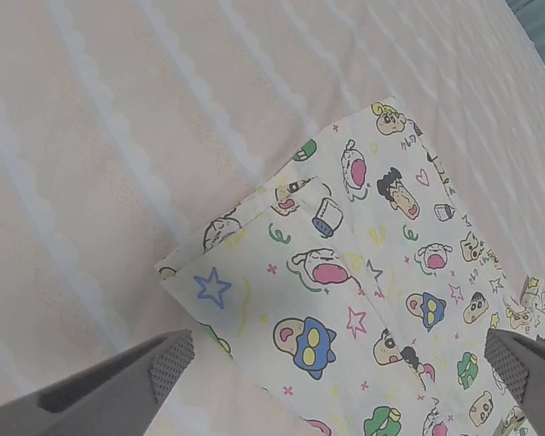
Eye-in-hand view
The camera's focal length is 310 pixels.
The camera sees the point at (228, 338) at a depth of 21.3 cm.
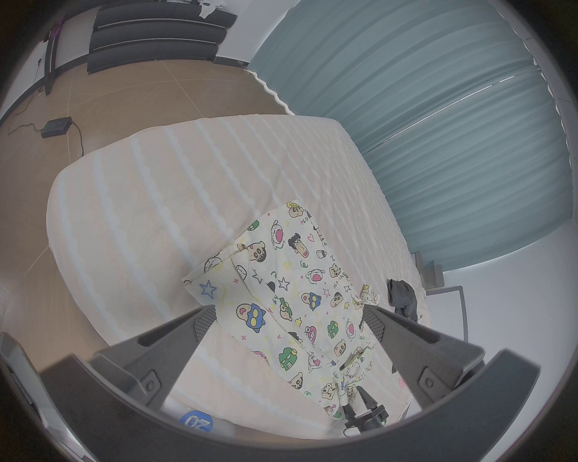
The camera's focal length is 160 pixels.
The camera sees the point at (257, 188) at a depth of 34.6 cm.
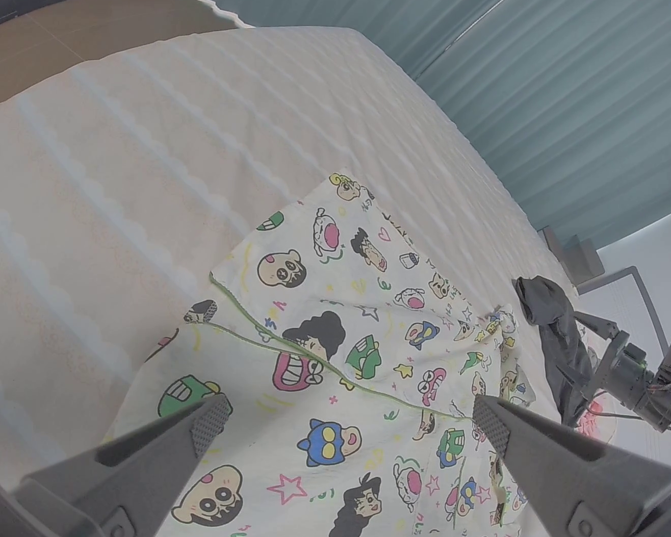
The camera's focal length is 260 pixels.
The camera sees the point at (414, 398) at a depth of 27.4 cm.
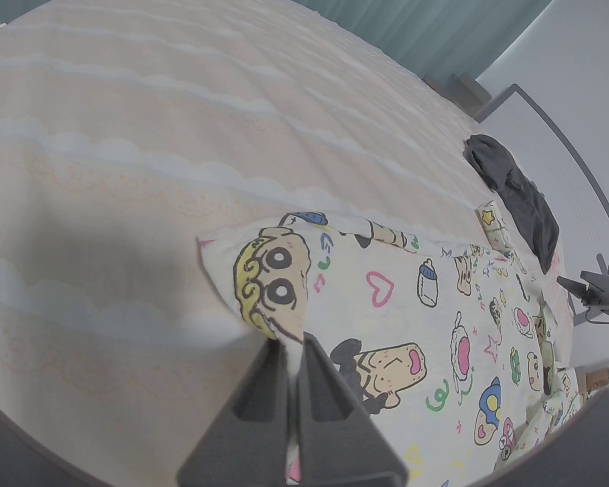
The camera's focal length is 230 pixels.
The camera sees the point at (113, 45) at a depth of 10.9 cm.
